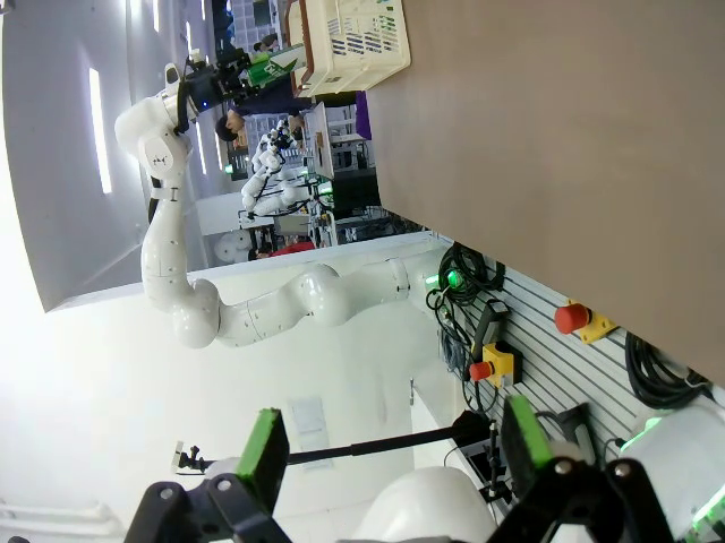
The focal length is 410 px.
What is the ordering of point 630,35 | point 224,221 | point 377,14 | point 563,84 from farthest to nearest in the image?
point 224,221 → point 377,14 → point 563,84 → point 630,35

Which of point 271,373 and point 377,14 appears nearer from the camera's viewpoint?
point 377,14

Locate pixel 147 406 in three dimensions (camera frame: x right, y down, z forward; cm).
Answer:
(-84.0, 50.3, 150.3)

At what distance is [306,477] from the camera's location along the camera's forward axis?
1.642 m

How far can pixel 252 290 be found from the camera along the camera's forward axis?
1.539 metres

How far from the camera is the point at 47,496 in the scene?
152.8 cm

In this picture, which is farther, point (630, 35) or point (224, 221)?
point (224, 221)

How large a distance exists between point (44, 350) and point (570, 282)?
6.247 feet

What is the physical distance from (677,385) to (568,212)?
25.8 cm

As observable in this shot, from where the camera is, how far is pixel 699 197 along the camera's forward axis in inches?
9.76

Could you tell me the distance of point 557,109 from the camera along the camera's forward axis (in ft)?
1.369

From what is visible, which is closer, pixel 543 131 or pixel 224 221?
pixel 543 131

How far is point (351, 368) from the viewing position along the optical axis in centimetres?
153.2

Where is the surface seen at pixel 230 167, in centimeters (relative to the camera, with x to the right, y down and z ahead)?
(-154.0, -146.8, 491.5)

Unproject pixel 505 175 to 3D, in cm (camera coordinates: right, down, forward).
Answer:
(23.3, -16.6, 58.6)

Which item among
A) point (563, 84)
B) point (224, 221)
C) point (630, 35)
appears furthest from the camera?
point (224, 221)

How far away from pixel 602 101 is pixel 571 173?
4.11 inches

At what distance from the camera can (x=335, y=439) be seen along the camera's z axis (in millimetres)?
1576

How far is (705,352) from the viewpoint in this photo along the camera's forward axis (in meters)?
0.266

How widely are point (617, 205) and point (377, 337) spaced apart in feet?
3.990

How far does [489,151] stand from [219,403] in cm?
135.3

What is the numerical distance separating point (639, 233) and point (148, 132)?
806mm

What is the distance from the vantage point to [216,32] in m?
4.678
